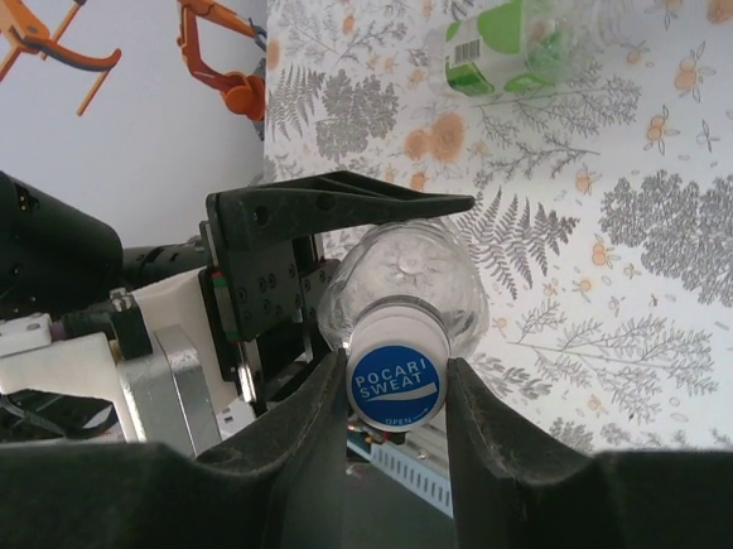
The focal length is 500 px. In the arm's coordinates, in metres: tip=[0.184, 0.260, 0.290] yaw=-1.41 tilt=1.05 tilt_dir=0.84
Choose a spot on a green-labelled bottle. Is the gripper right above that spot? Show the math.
Green-labelled bottle: pixel (505, 43)
Where the gripper would land: (705, 297)
Gap right in the image: about -0.127 m
Gap up in the image: about 0.182 m
Image right, in the arm's axes = (cos(yaw), sin(yaw)) = (cos(-1.41), sin(-1.41)) = (0.160, -0.987)
Image up, in the arm's axes = (-sin(yaw), cos(yaw)) = (0.987, 0.160)
Move = gap right * image right + gap up * image up = -0.127 * (0.160, -0.987) + 0.182 * (0.987, 0.160) = (0.159, 0.154) m
Goal = tip + move = (0.184, 0.260) + (0.159, 0.154) = (0.343, 0.414) m
Distance to move = sqrt(0.159^2 + 0.154^2) = 0.221 m
Lined up (within 0.02 m)? 0.221 >= 0.02, so no
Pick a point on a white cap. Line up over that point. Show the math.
White cap: pixel (394, 380)
Where the gripper would land: (705, 297)
Gap right in the image: about 0.009 m, after correcting for the viewing angle (in raw pixels, the point is left of the landing spot)
Gap up in the image: about 0.000 m
Image right, in the arm's axes = (cos(yaw), sin(yaw)) = (cos(-1.41), sin(-1.41)) = (0.160, -0.987)
Image up, in the arm's axes = (-sin(yaw), cos(yaw)) = (0.987, 0.160)
Move = gap right * image right + gap up * image up = 0.009 * (0.160, -0.987) + 0.000 * (0.987, 0.160) = (0.001, -0.009) m
Goal = tip + move = (0.184, 0.260) + (0.001, -0.009) = (0.185, 0.251) m
Distance to move = sqrt(0.001^2 + (-0.009)^2) = 0.009 m
Already lined up (within 0.02 m)? 0.009 < 0.02, so yes
